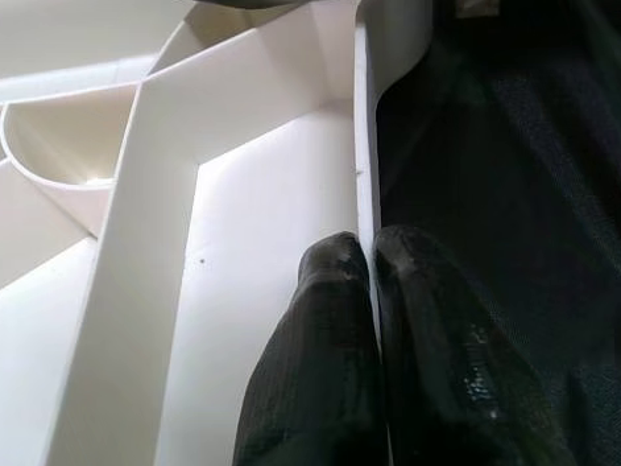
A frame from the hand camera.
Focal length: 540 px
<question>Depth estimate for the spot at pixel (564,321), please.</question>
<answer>About 11.2 centimeters.</answer>
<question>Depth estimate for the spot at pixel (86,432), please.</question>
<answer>About 9.9 centimeters.</answer>
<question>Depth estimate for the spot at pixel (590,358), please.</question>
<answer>About 10.6 centimeters.</answer>
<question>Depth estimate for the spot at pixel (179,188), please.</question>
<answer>About 15.1 centimeters.</answer>
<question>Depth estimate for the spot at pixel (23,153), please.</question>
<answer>About 14.4 centimeters.</answer>
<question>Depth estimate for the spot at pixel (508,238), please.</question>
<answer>About 12.5 centimeters.</answer>
